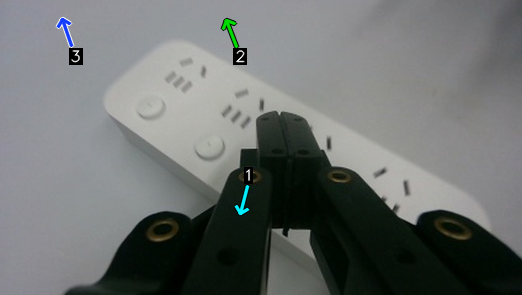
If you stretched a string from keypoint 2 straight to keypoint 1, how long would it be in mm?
207 millimeters
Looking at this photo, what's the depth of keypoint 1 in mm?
63 millimeters
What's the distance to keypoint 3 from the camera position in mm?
228 millimeters
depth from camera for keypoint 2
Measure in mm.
227 millimeters
